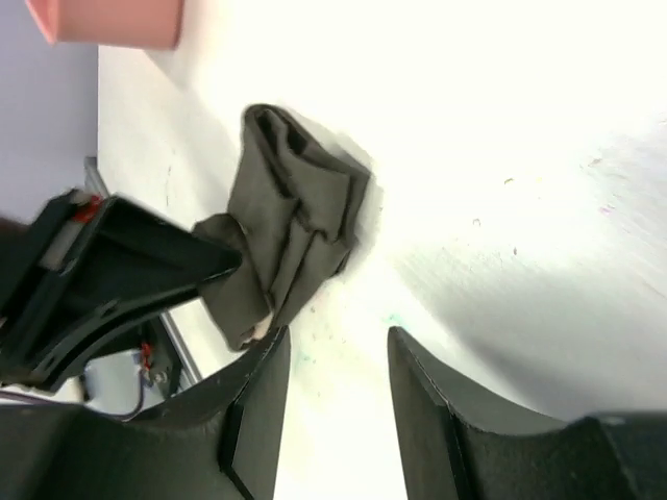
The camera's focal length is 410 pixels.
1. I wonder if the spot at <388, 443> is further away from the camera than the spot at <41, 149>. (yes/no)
No
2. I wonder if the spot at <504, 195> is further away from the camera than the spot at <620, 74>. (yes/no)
Yes
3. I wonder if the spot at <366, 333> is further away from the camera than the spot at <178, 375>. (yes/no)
No
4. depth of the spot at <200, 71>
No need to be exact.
30 centimetres
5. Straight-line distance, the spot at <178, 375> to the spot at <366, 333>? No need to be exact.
31 centimetres
